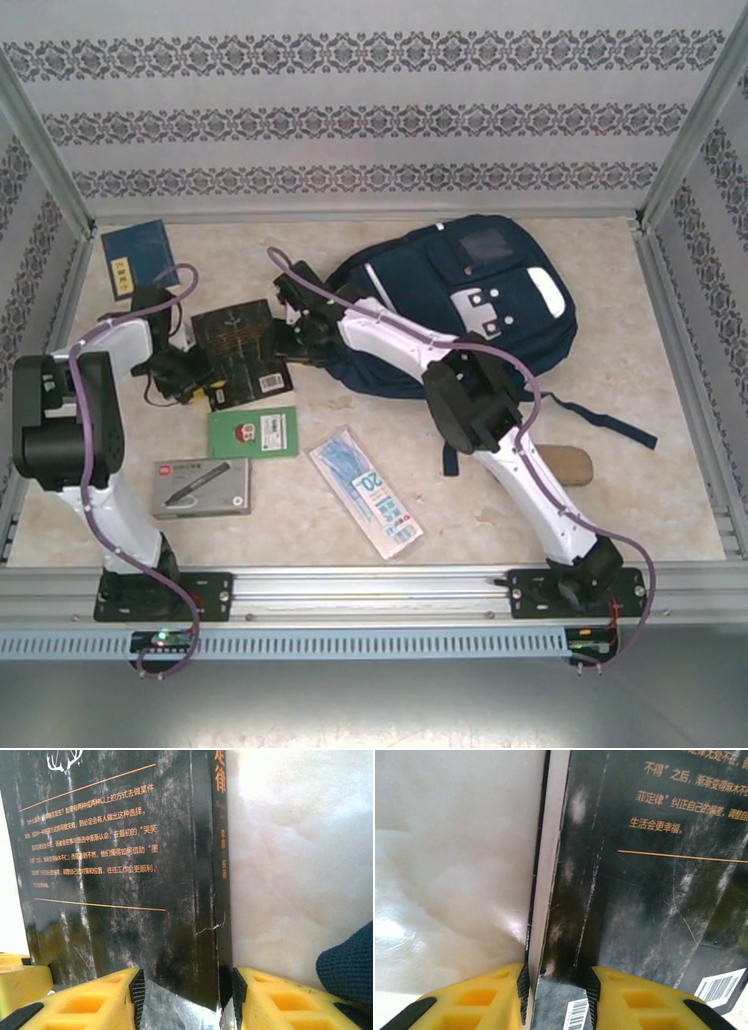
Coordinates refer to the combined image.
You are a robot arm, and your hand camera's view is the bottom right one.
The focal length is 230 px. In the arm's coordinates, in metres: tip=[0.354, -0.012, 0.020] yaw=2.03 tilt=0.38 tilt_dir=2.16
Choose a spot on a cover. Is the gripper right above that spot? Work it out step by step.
Cover: at (637, 896)
Going straight down, the gripper lands at: (559, 975)
Error right in the picture ≈ 0.024 m
Error up in the picture ≈ 0.036 m
Picture right, in the arm's axes = (cos(yaw), sin(yaw)) = (cos(2.03), sin(2.03)) = (-0.443, 0.896)
Picture up, in the arm's axes = (-sin(yaw), cos(yaw)) = (-0.896, -0.443)
Move = error right · picture right + error up · picture up = 0.024 · (-0.443, 0.896) + 0.036 · (-0.896, -0.443) = (-0.043, 0.006) m
New position = tip + move = (0.354, -0.012) + (-0.043, 0.006) = (0.311, -0.006) m
Length of the move = √((-0.043)² + 0.006²) = 0.043 m
Lined up (within 0.02 m)? 0.043 ≥ 0.02, so no
